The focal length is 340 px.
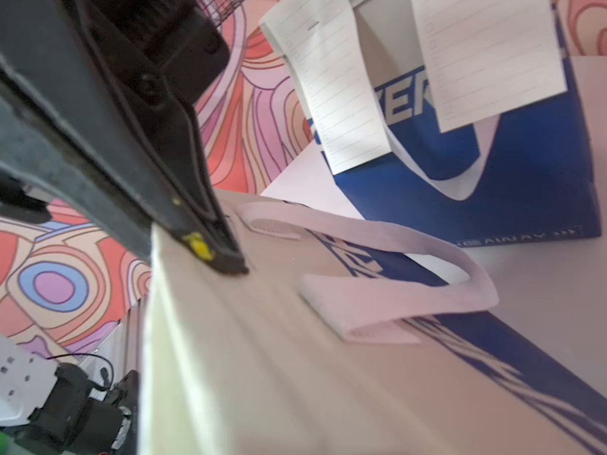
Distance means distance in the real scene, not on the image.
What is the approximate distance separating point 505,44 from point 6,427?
0.615m

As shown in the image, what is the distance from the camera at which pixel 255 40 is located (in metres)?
0.697

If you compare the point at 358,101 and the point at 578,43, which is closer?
the point at 358,101

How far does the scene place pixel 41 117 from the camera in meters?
0.082

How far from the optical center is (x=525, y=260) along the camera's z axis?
304 mm

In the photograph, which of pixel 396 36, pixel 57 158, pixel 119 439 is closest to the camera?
pixel 57 158

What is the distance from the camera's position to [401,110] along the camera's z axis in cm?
27.2

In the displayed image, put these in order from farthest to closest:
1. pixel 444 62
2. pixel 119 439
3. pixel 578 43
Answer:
1. pixel 119 439
2. pixel 578 43
3. pixel 444 62

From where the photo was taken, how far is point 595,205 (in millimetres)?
260

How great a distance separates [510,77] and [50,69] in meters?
0.229

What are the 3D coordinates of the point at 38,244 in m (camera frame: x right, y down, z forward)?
(-0.498, 0.030, 0.682)

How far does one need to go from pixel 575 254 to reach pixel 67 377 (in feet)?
1.935

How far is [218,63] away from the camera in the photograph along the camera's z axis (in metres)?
0.140

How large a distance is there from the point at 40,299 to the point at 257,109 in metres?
0.562

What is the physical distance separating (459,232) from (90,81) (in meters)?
0.331

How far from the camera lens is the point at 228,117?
728 millimetres

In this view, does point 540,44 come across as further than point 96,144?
Yes

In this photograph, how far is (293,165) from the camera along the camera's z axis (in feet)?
2.385

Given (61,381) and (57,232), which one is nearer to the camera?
(61,381)

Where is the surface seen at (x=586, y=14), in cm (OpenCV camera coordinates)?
(33.8, -23.6, 38.6)

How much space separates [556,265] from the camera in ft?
0.934

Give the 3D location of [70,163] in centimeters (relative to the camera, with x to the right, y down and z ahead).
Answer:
(-5.2, -1.3, 8.1)

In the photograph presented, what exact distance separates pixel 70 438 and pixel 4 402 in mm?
103
